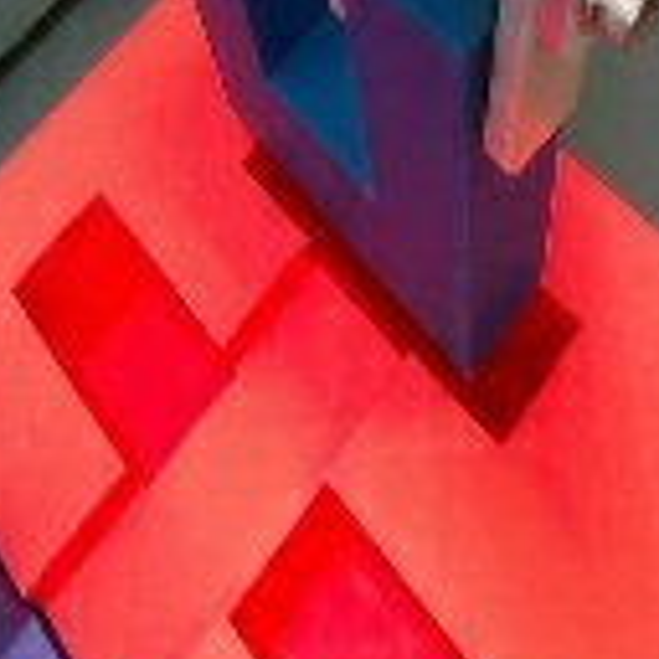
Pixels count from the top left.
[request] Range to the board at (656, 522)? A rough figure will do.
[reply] 19 cm
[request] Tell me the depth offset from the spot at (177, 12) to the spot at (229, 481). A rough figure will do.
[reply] -5 cm
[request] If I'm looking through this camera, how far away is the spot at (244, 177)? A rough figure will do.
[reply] 25 cm
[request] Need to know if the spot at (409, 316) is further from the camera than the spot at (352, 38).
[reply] yes
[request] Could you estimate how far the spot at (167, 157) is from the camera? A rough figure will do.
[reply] 26 cm
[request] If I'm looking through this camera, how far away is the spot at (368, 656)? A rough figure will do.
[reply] 24 cm
